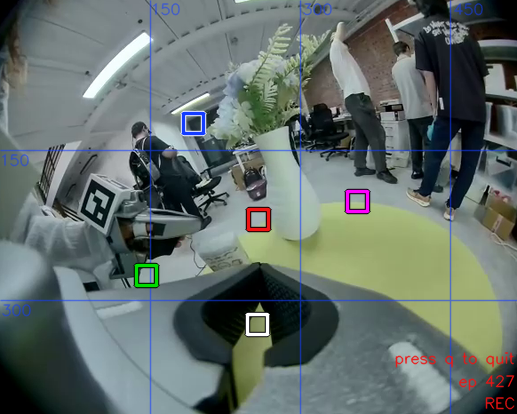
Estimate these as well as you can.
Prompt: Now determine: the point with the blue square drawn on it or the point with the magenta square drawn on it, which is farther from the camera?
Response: The point with the blue square drawn on it

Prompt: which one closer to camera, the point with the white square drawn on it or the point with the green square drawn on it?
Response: The point with the white square drawn on it

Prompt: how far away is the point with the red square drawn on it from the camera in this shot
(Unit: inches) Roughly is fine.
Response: About 62 inches

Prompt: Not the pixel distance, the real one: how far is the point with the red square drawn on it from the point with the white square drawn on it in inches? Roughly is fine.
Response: About 56 inches

